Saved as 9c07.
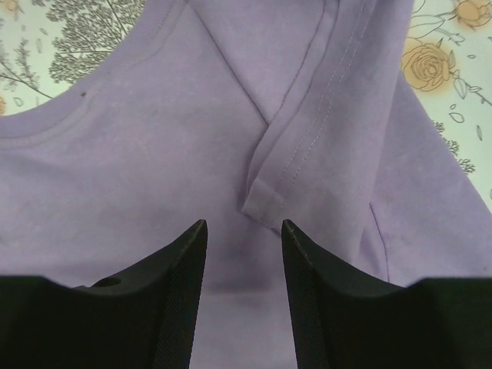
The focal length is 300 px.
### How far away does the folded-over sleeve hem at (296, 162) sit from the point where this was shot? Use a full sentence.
The folded-over sleeve hem at (296, 162) lies at roughly 17.3 cm from the camera.

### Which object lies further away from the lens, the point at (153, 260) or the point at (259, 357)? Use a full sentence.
Comparing how far the point at (153, 260) and the point at (259, 357) are from the camera, the farther is the point at (259, 357).

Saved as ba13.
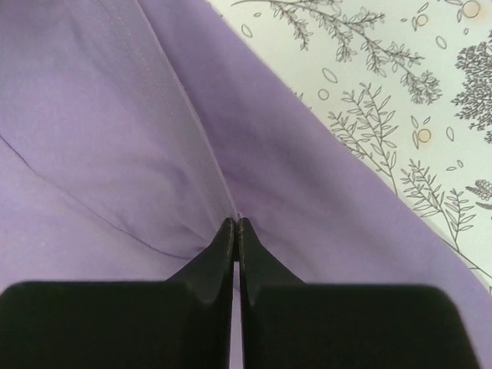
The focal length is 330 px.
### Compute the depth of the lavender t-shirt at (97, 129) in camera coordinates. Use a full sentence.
The depth of the lavender t-shirt at (97, 129) is 19.7 cm.

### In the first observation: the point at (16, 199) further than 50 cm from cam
nope

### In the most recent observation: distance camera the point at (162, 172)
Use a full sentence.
The estimated depth of the point at (162, 172) from the camera is 19.3 cm.

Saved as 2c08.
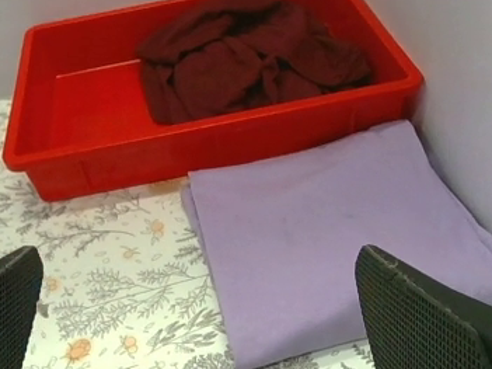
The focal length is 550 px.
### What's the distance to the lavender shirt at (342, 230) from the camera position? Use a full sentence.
By my estimate, the lavender shirt at (342, 230) is 51.1 cm from the camera.

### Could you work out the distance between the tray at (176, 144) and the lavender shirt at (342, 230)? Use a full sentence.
The segment joining the tray at (176, 144) and the lavender shirt at (342, 230) has a length of 18.8 cm.

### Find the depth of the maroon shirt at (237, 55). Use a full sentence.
In this image, the depth of the maroon shirt at (237, 55) is roughly 69.6 cm.

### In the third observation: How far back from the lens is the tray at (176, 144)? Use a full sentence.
The distance between the lens and the tray at (176, 144) is 56.6 cm.

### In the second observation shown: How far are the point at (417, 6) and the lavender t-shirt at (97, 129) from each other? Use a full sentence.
Between the point at (417, 6) and the lavender t-shirt at (97, 129), the distance is 19.8 cm.

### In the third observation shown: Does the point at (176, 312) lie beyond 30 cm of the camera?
yep

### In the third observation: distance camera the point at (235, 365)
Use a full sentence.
Along the camera's viewing axis, the point at (235, 365) is 42.8 cm out.

